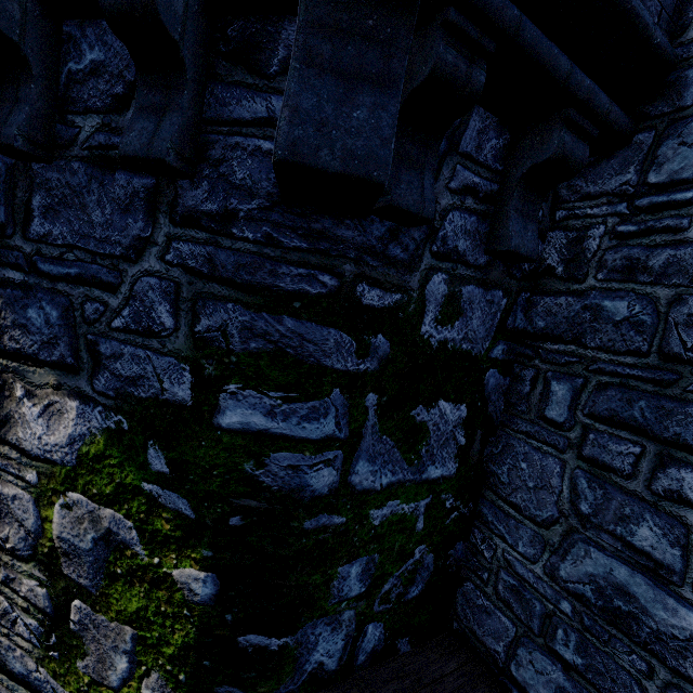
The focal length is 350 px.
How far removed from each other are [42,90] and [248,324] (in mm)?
1877

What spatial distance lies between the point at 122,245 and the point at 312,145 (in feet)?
4.63

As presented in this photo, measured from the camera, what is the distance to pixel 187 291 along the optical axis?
6.55 ft

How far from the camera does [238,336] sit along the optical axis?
1932 millimetres

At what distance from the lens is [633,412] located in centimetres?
215

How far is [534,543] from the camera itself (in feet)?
8.52

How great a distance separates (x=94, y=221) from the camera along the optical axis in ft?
7.00

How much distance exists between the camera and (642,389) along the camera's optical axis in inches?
83.8

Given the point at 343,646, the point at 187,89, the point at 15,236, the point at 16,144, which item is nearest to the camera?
the point at 187,89

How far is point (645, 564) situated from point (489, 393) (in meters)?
1.33

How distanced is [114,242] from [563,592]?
375cm

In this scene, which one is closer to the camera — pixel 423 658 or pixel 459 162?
pixel 459 162

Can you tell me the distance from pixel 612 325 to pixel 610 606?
5.83 ft

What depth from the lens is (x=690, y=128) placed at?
80.7 inches

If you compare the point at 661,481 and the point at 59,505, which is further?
the point at 59,505

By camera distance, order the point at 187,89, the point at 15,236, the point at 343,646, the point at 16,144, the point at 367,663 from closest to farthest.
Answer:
the point at 187,89
the point at 16,144
the point at 15,236
the point at 343,646
the point at 367,663

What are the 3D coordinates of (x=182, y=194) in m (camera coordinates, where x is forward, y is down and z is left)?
(1.96, -0.86, 0.93)

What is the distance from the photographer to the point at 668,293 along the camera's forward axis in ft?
6.77

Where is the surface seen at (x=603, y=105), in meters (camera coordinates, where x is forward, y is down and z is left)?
(2.06, -1.44, -1.53)

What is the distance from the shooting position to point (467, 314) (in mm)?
2486

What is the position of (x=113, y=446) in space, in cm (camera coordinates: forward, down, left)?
(224, 65, 151)

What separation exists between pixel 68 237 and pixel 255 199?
4.35ft

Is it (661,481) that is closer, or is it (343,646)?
(661,481)
